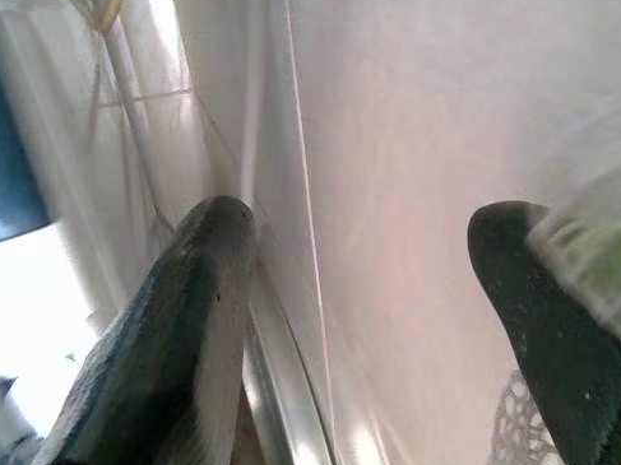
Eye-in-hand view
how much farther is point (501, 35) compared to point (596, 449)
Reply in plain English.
In this image, point (501, 35) is behind point (596, 449) by roughly 0.053 meters.
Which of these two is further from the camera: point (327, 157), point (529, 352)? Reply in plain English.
Of point (327, 157) and point (529, 352), the more distant from the viewpoint is point (327, 157).
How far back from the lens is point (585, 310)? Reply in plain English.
In camera coordinates, point (585, 310) has a depth of 0.062 meters.
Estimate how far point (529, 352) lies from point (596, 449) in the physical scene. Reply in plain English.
The real-world distance between point (596, 449) and point (529, 352) is approximately 0.017 meters.
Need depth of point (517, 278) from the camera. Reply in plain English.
The estimated depth of point (517, 278) from the camera is 0.076 meters.
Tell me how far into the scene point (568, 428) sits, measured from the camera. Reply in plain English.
Along the camera's viewing axis, point (568, 428) is 0.068 meters out.
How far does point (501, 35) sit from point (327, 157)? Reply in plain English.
A straight line from point (327, 157) to point (501, 35) would be 0.149 meters long.
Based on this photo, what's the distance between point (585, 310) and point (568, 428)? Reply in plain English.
The vector from point (585, 310) to point (568, 428) has a length of 0.018 meters.
